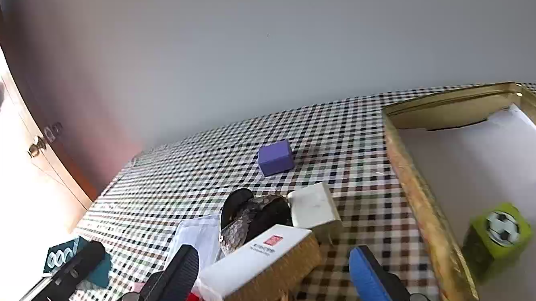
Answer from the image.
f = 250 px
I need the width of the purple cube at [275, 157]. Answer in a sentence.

The purple cube at [275, 157] measures 40 mm across.

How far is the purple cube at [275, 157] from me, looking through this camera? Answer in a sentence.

Relative to the camera, the purple cube at [275, 157] sits at a depth of 275 mm.

